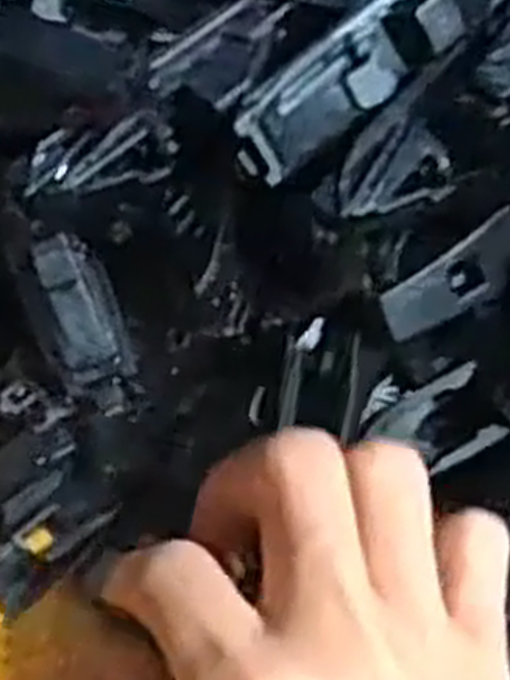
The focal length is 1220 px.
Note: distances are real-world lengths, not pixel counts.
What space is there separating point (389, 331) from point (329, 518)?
0.202 ft

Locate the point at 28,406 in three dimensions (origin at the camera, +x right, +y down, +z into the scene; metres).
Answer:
(-0.049, 0.014, 0.260)

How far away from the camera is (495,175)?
28.5cm

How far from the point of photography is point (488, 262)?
28.9cm

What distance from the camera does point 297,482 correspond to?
23.5cm

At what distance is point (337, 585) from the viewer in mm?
226

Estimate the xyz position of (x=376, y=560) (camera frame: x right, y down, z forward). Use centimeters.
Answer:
(2.4, 4.3, 23.6)

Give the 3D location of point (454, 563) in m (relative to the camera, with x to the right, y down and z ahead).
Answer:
(0.040, 0.045, 0.243)

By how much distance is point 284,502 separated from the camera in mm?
234

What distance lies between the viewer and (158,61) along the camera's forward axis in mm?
257

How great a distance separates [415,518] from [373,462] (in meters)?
0.014

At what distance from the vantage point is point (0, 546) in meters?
0.292

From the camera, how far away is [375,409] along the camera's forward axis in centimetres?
28.4

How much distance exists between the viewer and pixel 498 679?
0.239 metres
